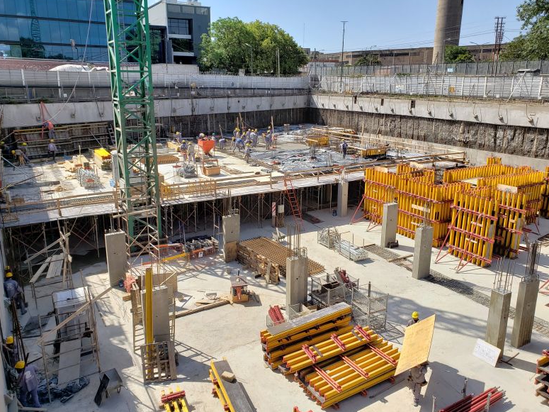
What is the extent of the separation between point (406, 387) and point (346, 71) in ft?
167

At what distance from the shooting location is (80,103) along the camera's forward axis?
113ft

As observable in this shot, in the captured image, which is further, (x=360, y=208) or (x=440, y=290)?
(x=360, y=208)

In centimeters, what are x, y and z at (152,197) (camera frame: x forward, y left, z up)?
(1840, 509, 36)

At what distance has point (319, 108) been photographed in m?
48.9

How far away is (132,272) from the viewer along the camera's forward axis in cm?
1581

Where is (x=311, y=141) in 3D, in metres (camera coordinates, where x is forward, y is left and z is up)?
(35.75, -2.99, 5.23)

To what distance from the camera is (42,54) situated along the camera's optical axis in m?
52.3

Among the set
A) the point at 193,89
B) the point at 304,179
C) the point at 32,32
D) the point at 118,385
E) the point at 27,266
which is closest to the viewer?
the point at 118,385

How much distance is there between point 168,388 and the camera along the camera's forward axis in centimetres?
1044

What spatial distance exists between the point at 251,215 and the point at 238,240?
17.1 ft

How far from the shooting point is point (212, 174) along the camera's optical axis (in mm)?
26667

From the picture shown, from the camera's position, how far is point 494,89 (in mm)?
34027

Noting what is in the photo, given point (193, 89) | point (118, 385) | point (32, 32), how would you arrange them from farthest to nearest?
point (32, 32), point (193, 89), point (118, 385)

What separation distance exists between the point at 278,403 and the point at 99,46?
57.1 meters

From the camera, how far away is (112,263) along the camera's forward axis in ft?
50.8

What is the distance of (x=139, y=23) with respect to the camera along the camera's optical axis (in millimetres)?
16643

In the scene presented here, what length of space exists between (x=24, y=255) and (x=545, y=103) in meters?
31.1

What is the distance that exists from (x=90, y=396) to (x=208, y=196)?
1144 centimetres

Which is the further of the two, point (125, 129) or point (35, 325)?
point (125, 129)

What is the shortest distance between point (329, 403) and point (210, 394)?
276cm

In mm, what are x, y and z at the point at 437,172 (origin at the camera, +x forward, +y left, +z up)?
(22169, -8208, 1678)

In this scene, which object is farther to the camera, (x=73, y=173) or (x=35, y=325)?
(x=73, y=173)
